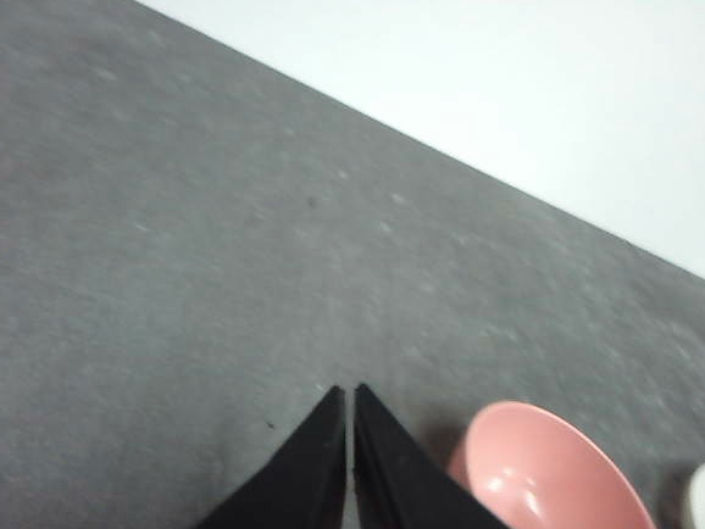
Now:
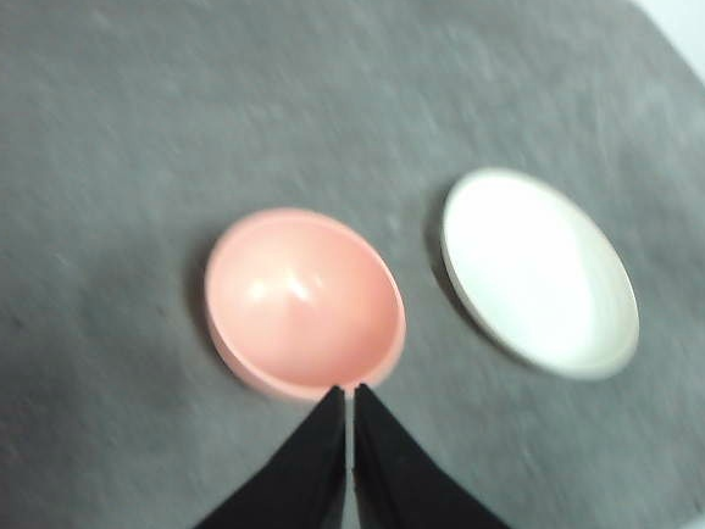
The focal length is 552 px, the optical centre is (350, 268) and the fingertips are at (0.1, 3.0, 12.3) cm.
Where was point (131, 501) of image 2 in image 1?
out of view
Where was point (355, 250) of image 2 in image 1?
[601, 465]
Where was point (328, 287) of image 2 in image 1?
[565, 502]
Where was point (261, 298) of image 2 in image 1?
[495, 490]
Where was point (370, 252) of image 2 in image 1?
[617, 473]
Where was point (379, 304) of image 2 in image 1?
out of view
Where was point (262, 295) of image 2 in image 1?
[493, 488]
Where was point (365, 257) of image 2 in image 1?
[611, 476]
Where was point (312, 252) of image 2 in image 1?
[556, 459]
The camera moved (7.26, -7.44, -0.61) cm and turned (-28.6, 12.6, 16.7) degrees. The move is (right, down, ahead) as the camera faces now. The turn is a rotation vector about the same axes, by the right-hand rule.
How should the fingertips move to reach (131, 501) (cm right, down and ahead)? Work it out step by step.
Same point in image 1: out of view, so can't triangulate
Estimated depth ~ 27.6 cm
Right of the camera ~ -10.9 cm
Down from the camera ~ 11.5 cm
From the fingertips = (right, down, depth) - fingertips = (-10.9, 11.5, 27.6) - (0.1, 3.0, 12.3) = (-11.0, 8.5, 15.3) cm
Would the fingertips close on that exact spot? no
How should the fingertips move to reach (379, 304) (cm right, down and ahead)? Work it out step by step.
Same point in image 1: out of view, so can't triangulate
Estimated depth ~ 35.6 cm
Right of the camera = (x - centre x) * depth / focal length = (379 - 350) * 35.6 / 552 = 1.9 cm
Down from the camera = (y - centre y) * depth / focal length = (304 - 268) * 35.6 / 552 = 2.3 cm
From the fingertips = (right, down, depth) - fingertips = (1.9, 2.3, 35.6) - (0.1, 3.0, 12.3) = (1.8, -0.7, 23.3) cm
Would the fingertips close on that exact spot? no
